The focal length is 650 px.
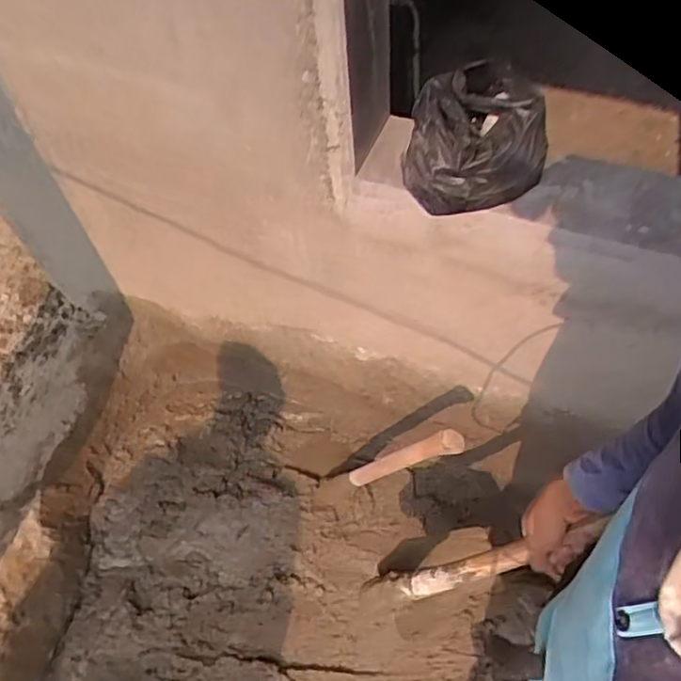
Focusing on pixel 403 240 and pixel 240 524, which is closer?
pixel 403 240

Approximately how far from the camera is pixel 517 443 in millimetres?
1371

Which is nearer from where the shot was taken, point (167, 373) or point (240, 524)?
point (240, 524)

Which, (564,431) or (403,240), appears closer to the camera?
(403,240)

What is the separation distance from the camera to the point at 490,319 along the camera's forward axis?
108.8 cm

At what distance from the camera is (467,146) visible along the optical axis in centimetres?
79.4

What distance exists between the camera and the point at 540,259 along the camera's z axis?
2.952 ft

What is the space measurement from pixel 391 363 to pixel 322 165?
51.2cm

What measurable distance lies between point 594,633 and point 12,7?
40.31 inches

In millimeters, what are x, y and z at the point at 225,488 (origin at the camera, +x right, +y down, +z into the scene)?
(-265, 340, 1503)

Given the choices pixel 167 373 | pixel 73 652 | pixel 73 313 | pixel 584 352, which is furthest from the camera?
pixel 73 313

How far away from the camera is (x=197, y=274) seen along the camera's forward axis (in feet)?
4.472

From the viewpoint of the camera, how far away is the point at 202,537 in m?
1.447

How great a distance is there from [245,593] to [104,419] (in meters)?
0.551

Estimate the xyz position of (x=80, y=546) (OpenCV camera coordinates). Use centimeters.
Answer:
(-56.6, 44.8, 142.5)

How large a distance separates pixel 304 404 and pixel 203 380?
0.895 feet

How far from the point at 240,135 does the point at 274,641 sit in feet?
3.404

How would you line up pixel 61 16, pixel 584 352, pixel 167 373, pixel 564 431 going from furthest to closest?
pixel 167 373 → pixel 564 431 → pixel 584 352 → pixel 61 16

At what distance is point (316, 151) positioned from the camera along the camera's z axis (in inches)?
35.87

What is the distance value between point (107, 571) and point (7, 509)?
0.828 feet

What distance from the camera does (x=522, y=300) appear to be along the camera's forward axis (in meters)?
1.006

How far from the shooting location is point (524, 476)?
1370 mm

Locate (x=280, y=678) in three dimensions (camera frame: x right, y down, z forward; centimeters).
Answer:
(-12.4, 70.1, 135.6)
